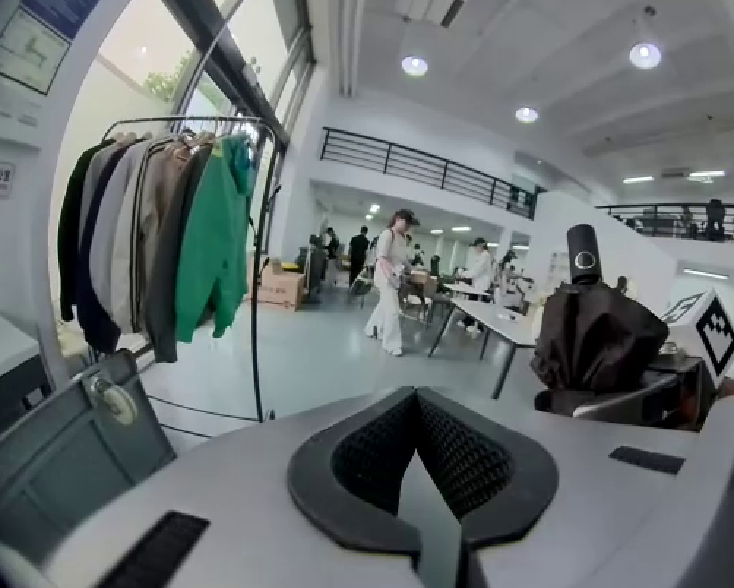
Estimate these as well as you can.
Operator: In terms of depth, which comes first from the camera: the coat rack @ (x=256, y=293) or point (x=430, y=132)?
a. point (x=430, y=132) b. the coat rack @ (x=256, y=293)
Robot: b
Operator: which is nearer, the umbrella @ (x=595, y=332) or point (x=234, y=278)
a. the umbrella @ (x=595, y=332) b. point (x=234, y=278)
Robot: a
Operator: Camera distance of point (x=383, y=202)?
a. 118 inches b. 209 inches c. 369 inches
Robot: b
Operator: How much distance separates the camera from point (x=464, y=179)?
a. 58 inches b. 107 inches c. 365 inches d. 197 inches
Robot: d
Operator: Please tell me the depth of point (x=268, y=228) as seen from the camera.
a. 89 inches b. 156 inches
Robot: b
Operator: What's the spatial distance between point (x=445, y=420) and the coat rack @ (x=256, y=293)?
a. 16 inches b. 38 inches c. 24 inches
Robot: b
Operator: Point (x=594, y=389) — depth?
a. 5 inches b. 7 inches
Robot: a
Operator: Is point (x=445, y=420) less than 1 inch out from the lens?
a. Yes b. No
Robot: b
